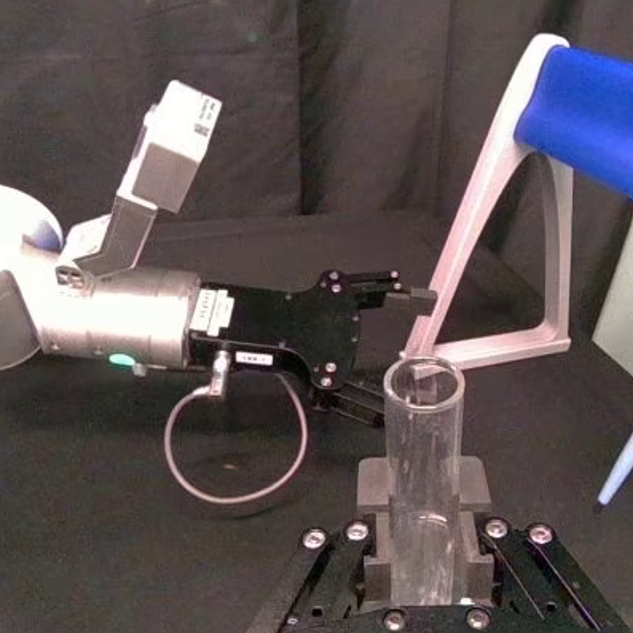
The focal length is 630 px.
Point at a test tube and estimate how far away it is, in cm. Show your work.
Pixel: (423, 383)
Edges: (389, 481), (458, 481)
Size in pixels = 458 - 389 = 69 px
Real size: about 1.5 cm
Depth = focal length * real size / size in pixels = 630 * 1.5 / 69 = 13.7 cm
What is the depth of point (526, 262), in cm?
94.7
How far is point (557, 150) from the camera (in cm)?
41.6
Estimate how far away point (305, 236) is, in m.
0.77
